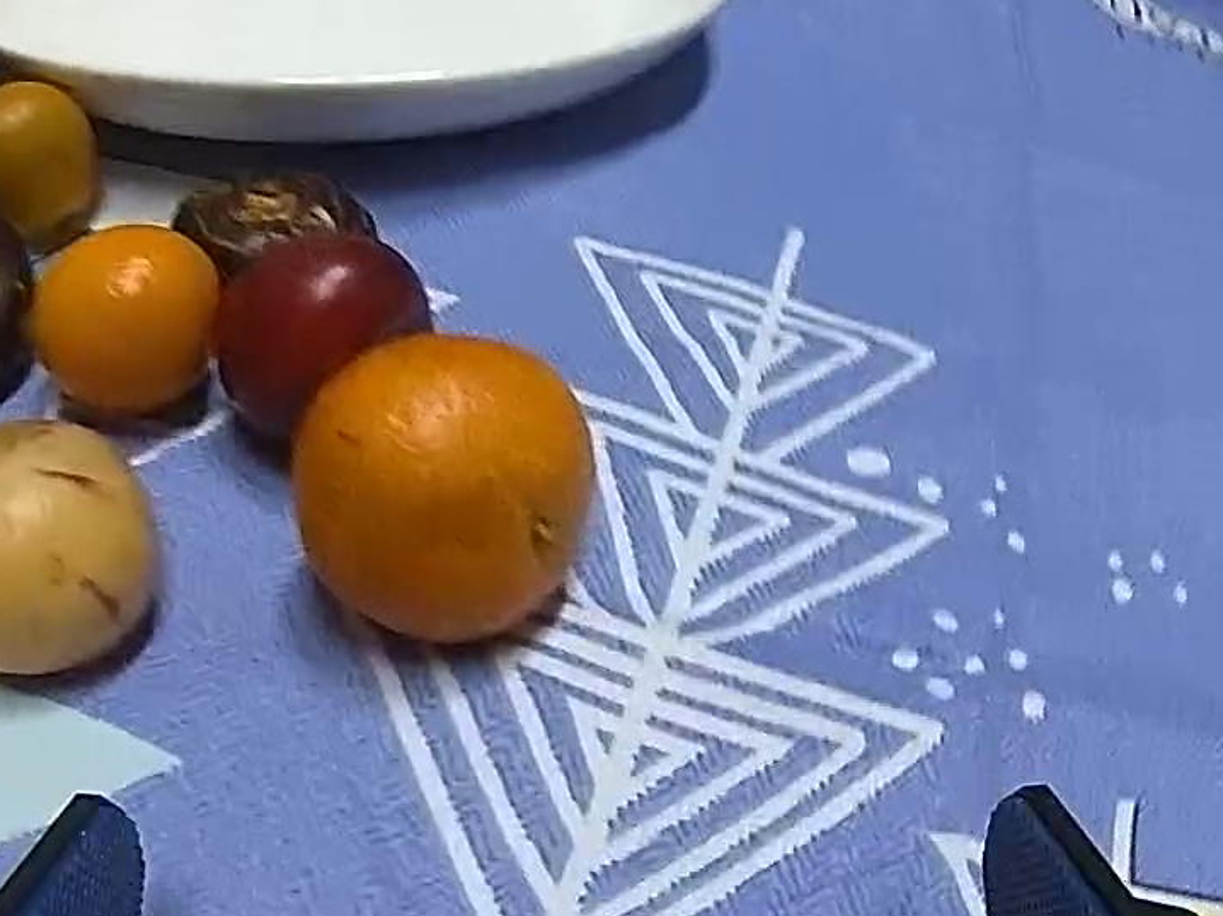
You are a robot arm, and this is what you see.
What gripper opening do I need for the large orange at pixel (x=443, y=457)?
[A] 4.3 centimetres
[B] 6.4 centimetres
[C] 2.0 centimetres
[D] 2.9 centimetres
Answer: [A] 4.3 centimetres
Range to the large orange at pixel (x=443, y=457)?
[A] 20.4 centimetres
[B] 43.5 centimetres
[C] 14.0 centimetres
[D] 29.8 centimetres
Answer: [C] 14.0 centimetres
